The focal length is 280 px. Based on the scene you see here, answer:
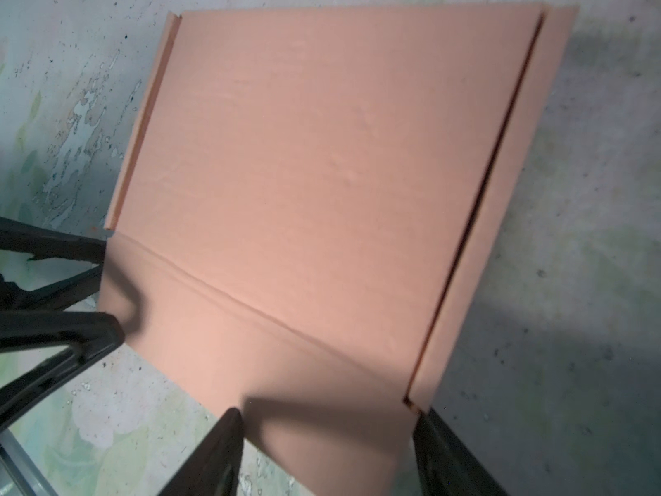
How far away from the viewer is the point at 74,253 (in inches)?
5.29

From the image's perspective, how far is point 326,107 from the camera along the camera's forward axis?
9.2 cm

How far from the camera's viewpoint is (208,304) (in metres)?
0.100

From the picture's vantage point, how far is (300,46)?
10.0 centimetres

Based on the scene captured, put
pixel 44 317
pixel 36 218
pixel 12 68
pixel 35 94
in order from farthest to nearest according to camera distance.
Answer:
pixel 12 68 → pixel 35 94 → pixel 36 218 → pixel 44 317

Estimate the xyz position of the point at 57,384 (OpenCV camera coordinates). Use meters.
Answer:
(-0.106, 0.050, 0.104)

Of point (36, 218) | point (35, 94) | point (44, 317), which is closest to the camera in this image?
point (44, 317)

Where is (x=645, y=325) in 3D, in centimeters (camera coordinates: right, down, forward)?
(9.9, 2.3, 8.9)

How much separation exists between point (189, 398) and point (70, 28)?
0.336 meters

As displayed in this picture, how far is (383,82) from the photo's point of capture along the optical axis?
0.086 meters

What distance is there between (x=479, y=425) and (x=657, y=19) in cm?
14.4

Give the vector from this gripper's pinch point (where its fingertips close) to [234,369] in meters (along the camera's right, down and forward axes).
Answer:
(-0.029, -0.015, 0.001)

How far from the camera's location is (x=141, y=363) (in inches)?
6.57

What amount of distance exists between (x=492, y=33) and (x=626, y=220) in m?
0.073

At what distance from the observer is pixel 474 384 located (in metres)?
0.102

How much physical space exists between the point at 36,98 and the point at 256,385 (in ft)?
1.202

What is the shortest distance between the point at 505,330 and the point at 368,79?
0.093 m

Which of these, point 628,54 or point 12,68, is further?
point 12,68

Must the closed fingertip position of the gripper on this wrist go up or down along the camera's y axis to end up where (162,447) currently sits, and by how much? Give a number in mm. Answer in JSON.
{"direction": "down", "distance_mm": 52}

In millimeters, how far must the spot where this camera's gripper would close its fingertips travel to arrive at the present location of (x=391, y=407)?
31

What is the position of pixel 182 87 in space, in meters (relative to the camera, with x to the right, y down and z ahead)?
(-0.064, -0.064, 0.121)

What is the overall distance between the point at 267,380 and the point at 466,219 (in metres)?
0.073

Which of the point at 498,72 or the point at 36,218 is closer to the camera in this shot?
the point at 498,72

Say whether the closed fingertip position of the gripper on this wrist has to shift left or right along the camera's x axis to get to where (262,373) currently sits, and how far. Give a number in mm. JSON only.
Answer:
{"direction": "left", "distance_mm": 19}

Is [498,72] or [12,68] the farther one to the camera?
[12,68]

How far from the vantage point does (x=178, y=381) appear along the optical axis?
0.104m

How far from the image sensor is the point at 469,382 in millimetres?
103
